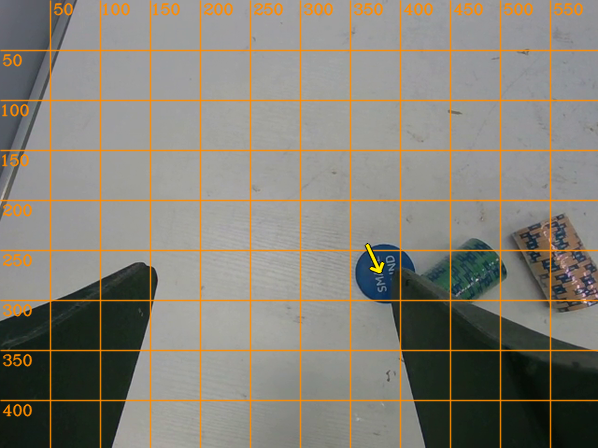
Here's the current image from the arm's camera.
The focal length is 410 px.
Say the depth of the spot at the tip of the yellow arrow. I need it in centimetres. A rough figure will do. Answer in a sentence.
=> Judging by eye, the spot at the tip of the yellow arrow is 34 cm from the camera.
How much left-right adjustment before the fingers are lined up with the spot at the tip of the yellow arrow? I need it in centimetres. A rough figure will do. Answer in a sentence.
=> The off-center distance of the spot at the tip of the yellow arrow from the gripper centerline is 8 cm to the right.
